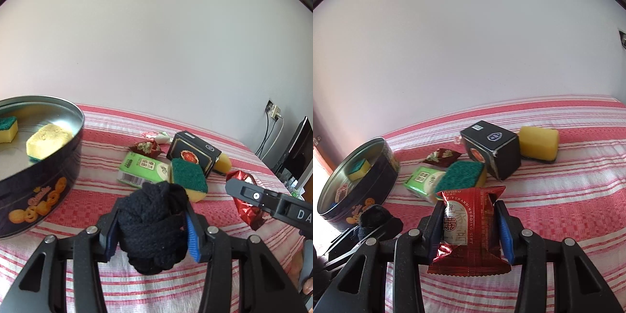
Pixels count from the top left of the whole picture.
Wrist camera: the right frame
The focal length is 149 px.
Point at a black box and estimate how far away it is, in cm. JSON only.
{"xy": [492, 150], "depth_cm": 17.3}
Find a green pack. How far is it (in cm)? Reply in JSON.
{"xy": [422, 182], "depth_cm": 21.3}
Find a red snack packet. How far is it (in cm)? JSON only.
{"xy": [469, 231], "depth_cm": 9.0}
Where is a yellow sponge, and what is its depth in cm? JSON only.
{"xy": [538, 143], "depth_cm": 19.4}
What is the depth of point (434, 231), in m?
0.080
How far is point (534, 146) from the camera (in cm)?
19.6
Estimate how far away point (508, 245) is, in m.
0.072
